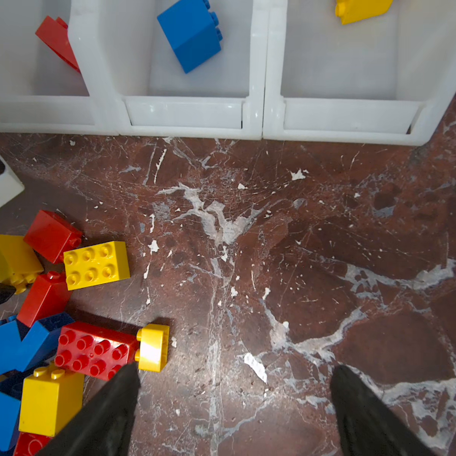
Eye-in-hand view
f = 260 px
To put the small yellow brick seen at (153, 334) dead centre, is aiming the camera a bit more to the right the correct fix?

no

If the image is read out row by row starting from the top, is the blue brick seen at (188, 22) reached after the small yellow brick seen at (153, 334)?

no

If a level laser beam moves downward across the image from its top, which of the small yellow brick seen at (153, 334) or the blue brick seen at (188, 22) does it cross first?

the blue brick

